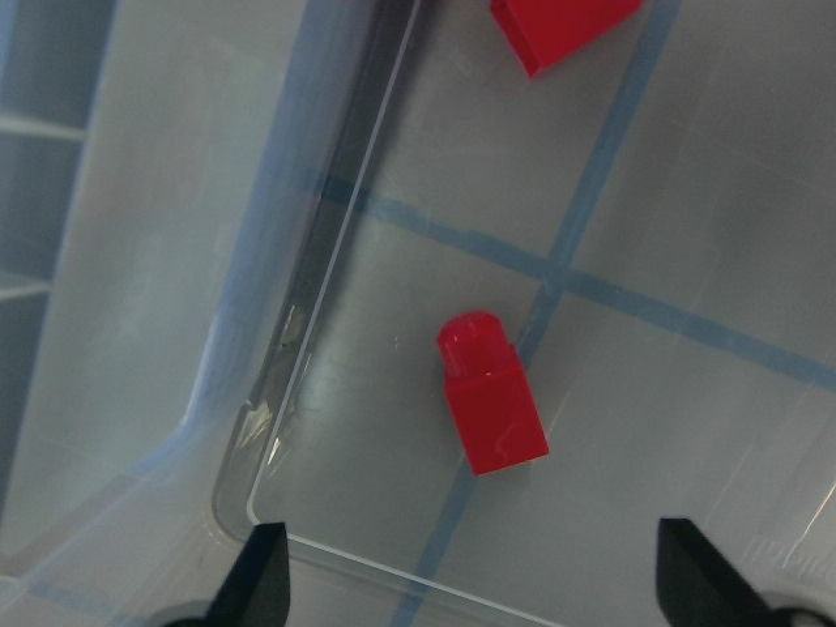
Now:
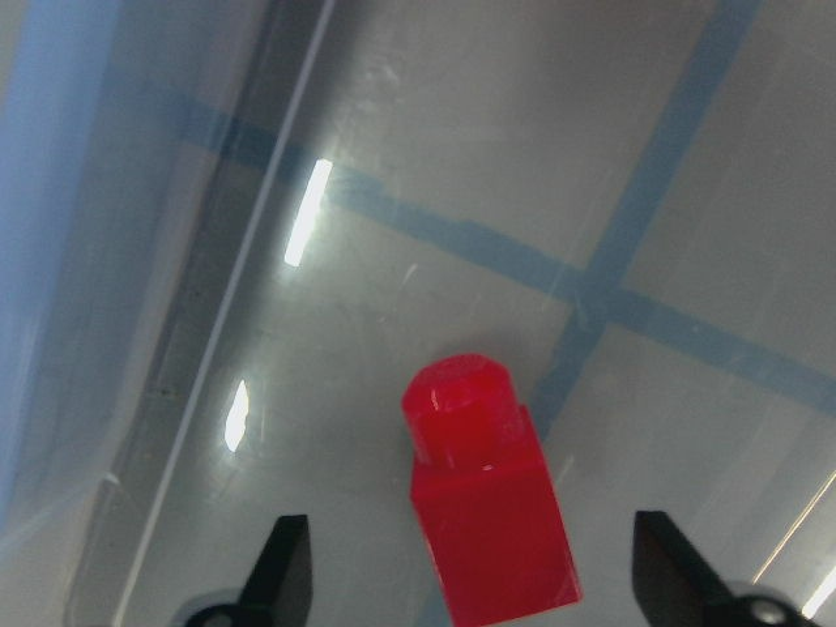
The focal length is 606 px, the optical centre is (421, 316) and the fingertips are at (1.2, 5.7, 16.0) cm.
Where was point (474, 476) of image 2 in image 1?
[480, 379]
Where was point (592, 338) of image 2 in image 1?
[554, 302]
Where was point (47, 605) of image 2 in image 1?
[204, 492]
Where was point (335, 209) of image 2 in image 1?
[391, 226]
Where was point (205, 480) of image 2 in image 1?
[310, 400]
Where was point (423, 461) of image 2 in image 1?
[450, 374]
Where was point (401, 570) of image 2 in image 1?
[437, 456]
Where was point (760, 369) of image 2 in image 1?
[660, 315]
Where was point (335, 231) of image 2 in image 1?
[391, 240]
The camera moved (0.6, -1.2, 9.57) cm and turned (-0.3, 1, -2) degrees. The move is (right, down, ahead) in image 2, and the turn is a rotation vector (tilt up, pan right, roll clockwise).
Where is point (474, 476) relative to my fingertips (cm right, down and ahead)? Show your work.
Match in image 1: (480, 379)
Lens distortion: small
With the camera's turn undone = (480, 379) rotated by (0.3, -1, 2) degrees = (467, 378)
Shift in y = 378 - 476 = -98 px
Pixels from centre = 378 - 316 = 62 px
Depth = (focal length · move down - pixels from centre · move ahead) / shift = (606 · (-1.2) - 62 · 9.57) / (-98) = (-727.2 - 593.34) / (-98) = -1320.54 / (-98) = 13.5 cm
Right of the camera = (x - centre x) · depth / focal length = (474 - 421) · 13.5 / 606 = 1.2 cm
Down from the camera = (y - centre y) · depth / focal length = (476 - 316) · 13.5 / 606 = 3.6 cm
From the fingertips = (right, down, depth) - fingertips = (1.2, 3.6, 13.5) - (1.2, 5.7, 16.0) = (0.0, -2.1, -2.5) cm
Would the fingertips close on that exact spot? no
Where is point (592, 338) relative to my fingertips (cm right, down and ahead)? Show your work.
Match in image 1: (554, 302)
Lens distortion: small
With the camera's turn undone = (554, 302) rotated by (0.3, -1, 2) degrees = (543, 303)
Shift in x = 543 - 592 = -49 px
Pixels from centre = 543 - 421 = 122 px
Depth = (focal length · move right - pixels from centre · move ahead) / shift = (606 · 0.6 - 122 · 9.57) / (-49) = (363.6 - 1167.54) / (-49) = -803.94 / (-49) = 16.4 cm
Right of the camera = (x - centre x) · depth / focal length = (592 - 421) · 16.4 / 606 = 4.6 cm
Down from the camera = (y - centre y) · depth / focal length = (338 - 316) · 16.4 / 606 = 0.6 cm
From the fingertips = (right, down, depth) - fingertips = (4.6, 0.6, 16.4) - (1.2, 5.7, 16.0) = (3.4, -5.1, 0.4) cm
Would the fingertips close on that exact spot? no
